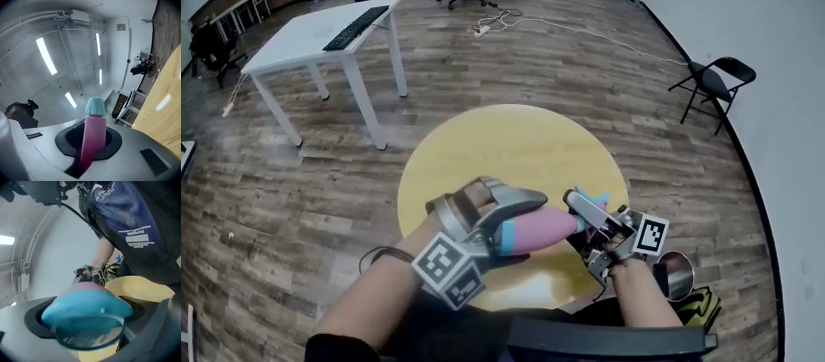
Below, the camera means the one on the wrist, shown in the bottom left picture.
Estimate how far from the lens pixel (42, 263) is. Tell me briefly. -> Roughly 1.063 m from the viewpoint.
Camera distance of pixel (80, 233)? Tell me briefly. -> Around 1.112 m.
How far away does the bottle near (87, 308) sit from the point where this was shot? Tell me briefly. -> It's 0.045 m away.
Depth to pixel (125, 244), please. Tell me briefly. -> I'd estimate 0.192 m.
depth of pixel (87, 259)
Tell me briefly. -> Somewhere near 1.237 m.
